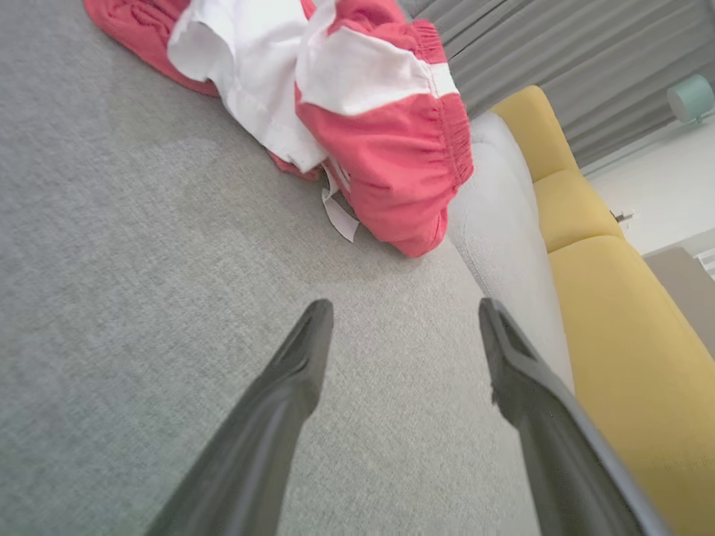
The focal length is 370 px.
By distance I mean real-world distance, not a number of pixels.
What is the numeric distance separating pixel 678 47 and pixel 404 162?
3926 mm

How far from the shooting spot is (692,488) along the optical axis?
0.595 metres

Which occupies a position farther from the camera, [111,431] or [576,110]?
[576,110]

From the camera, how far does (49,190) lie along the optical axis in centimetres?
13.3

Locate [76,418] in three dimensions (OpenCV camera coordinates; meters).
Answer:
(-0.083, 0.045, 0.114)

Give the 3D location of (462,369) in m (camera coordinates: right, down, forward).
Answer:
(0.084, 0.082, 0.280)

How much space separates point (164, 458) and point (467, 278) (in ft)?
1.131

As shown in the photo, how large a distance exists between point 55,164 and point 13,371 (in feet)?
0.235

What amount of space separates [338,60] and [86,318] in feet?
0.439

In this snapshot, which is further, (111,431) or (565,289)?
(565,289)

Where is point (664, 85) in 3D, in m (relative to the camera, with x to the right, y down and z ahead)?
(2.581, -1.557, 2.745)

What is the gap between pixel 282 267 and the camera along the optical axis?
0.626 feet

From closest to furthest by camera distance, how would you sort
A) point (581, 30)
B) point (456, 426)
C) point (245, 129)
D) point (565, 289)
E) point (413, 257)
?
1. point (245, 129)
2. point (456, 426)
3. point (413, 257)
4. point (565, 289)
5. point (581, 30)

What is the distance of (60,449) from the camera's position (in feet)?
0.357

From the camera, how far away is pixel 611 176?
8.738ft

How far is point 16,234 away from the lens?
0.122 metres

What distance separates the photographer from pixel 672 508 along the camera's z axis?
0.621m

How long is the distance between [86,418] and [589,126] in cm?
392.5

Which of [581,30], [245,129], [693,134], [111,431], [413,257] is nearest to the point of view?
[111,431]

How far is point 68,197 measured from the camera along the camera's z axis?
136 mm

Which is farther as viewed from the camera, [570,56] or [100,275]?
[570,56]

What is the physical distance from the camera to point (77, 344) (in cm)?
12.1

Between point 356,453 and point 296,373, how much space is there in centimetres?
11.7
